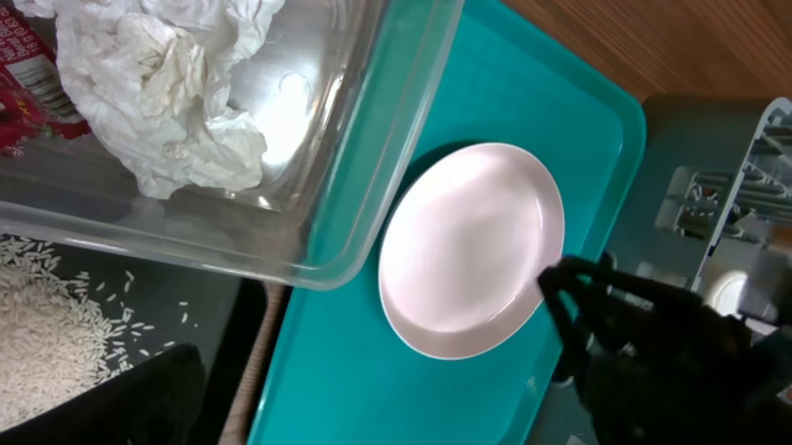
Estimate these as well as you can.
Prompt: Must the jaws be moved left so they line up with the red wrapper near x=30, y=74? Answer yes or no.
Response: Yes

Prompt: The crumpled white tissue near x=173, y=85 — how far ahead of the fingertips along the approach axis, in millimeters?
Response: 120

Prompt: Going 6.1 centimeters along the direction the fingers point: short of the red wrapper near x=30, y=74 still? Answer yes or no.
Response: Yes

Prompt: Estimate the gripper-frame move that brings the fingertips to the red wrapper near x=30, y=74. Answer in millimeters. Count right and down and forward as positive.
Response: -169, -53, 125

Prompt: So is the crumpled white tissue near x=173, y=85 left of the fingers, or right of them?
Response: left

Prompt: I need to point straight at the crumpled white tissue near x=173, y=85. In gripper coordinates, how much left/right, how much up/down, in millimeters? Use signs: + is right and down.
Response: -101, -48

